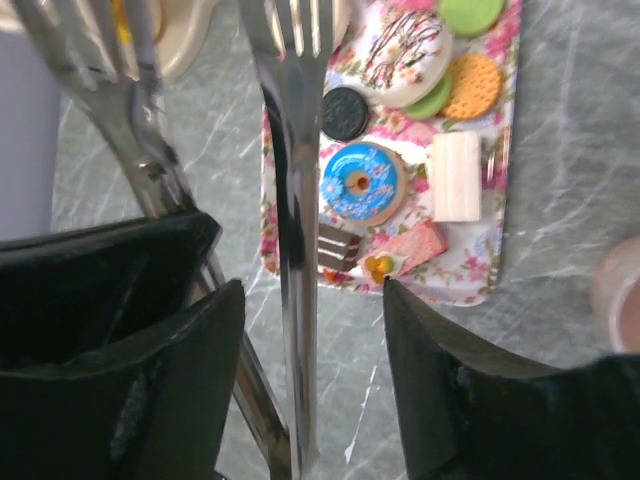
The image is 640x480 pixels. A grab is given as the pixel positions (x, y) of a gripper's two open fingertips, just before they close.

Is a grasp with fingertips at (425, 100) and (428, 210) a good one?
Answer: No

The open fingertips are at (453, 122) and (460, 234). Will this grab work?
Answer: Yes

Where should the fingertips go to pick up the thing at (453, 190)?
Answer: [[458, 128], [458, 227]]

